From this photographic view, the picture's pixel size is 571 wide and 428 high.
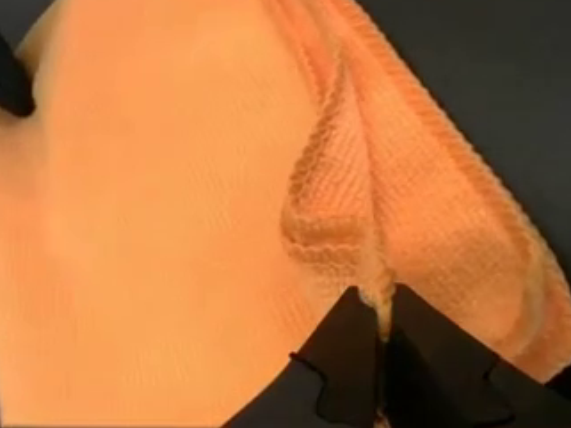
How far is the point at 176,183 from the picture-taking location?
172 mm

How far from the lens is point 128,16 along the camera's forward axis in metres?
0.194

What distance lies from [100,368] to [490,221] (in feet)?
0.403

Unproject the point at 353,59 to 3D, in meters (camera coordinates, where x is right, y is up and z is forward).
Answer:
(0.017, 0.039, 0.144)

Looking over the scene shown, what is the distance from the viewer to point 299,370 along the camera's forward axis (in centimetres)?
7.0

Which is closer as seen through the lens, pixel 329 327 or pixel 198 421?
pixel 329 327

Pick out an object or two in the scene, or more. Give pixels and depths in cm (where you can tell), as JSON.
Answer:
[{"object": "orange towel", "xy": [360, 272]}, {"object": "ridge", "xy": [335, 192], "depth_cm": 13.5}]

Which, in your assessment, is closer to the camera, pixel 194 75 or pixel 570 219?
pixel 570 219

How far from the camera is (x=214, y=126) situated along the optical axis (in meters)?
0.168

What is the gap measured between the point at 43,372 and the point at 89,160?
0.070m

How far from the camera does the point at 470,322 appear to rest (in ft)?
0.375

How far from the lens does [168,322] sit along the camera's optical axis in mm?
166

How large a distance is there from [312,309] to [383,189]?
34 mm

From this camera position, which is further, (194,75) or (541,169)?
(194,75)

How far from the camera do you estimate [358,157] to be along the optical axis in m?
0.133

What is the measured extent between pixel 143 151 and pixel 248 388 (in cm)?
8.1

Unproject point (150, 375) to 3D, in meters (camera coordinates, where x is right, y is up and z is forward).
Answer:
(-0.038, -0.046, 0.166)

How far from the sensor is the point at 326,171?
0.138 meters
